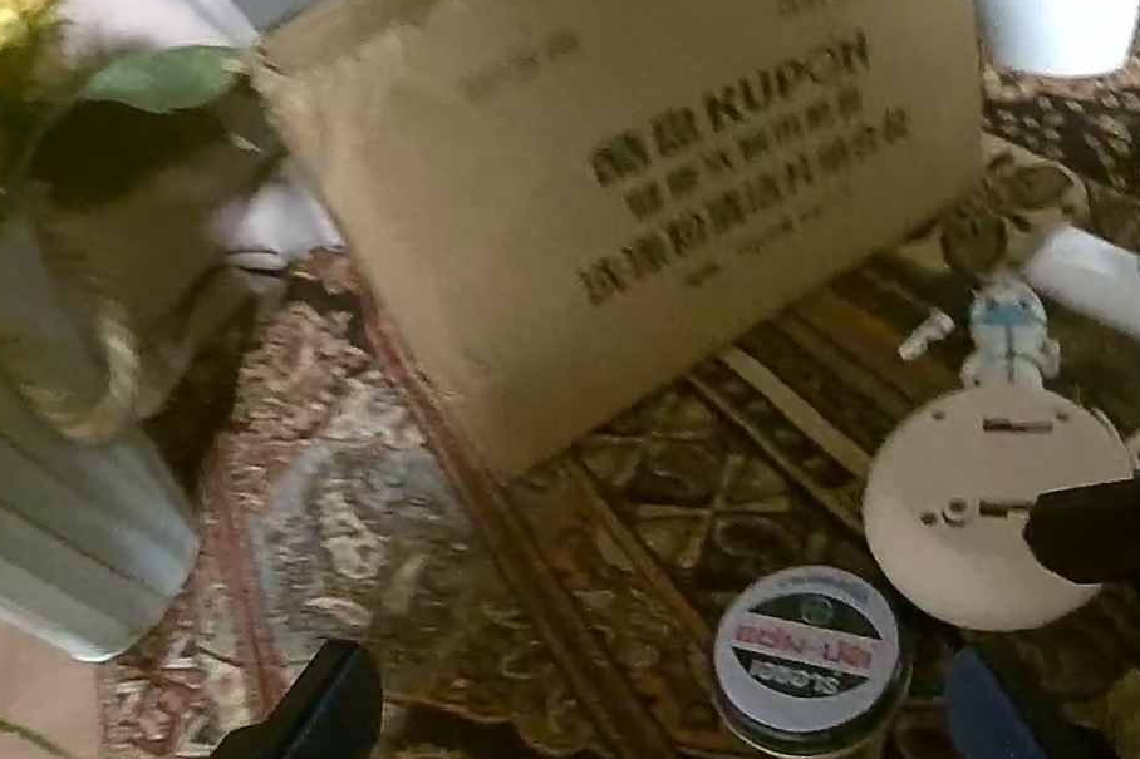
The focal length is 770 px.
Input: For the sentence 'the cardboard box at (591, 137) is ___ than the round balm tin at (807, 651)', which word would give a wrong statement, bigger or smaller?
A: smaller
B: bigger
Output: A
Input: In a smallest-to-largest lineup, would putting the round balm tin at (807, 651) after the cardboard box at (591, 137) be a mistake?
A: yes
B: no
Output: A
